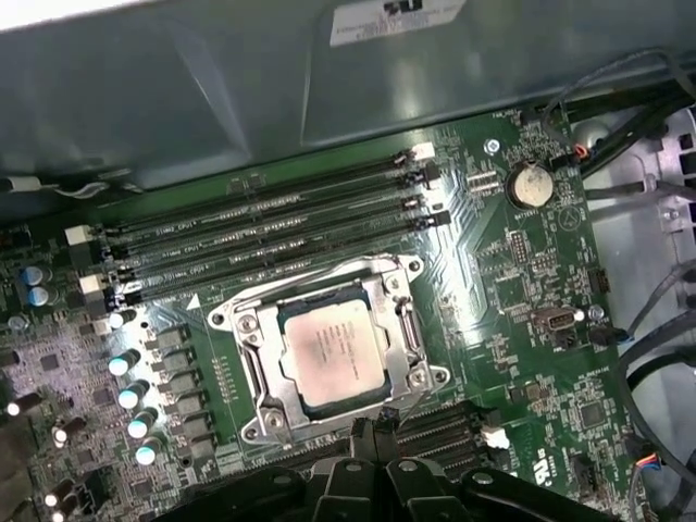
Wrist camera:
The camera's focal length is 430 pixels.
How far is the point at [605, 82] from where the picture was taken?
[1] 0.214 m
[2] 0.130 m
1

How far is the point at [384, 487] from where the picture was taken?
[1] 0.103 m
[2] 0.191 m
1

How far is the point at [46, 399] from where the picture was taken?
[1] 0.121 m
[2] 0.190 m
2

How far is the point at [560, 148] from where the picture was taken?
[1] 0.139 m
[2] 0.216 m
2

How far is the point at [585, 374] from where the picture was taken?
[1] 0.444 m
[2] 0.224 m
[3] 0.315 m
2

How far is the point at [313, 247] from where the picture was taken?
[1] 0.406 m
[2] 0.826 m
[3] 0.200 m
3

